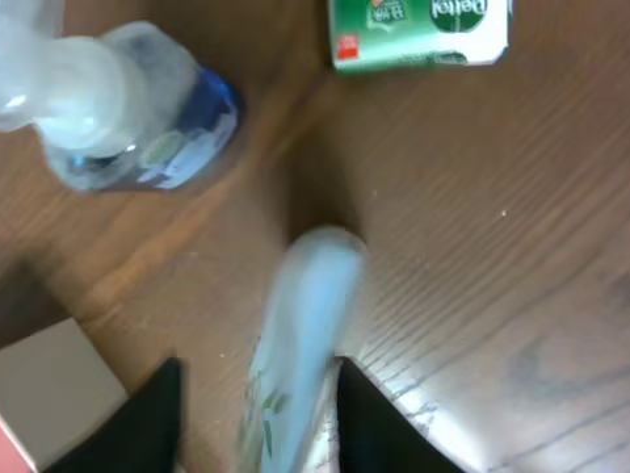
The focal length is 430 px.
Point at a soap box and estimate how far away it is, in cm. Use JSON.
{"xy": [390, 33], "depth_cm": 21.7}
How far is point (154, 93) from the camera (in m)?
0.163
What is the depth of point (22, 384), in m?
0.233
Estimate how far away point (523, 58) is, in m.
0.232
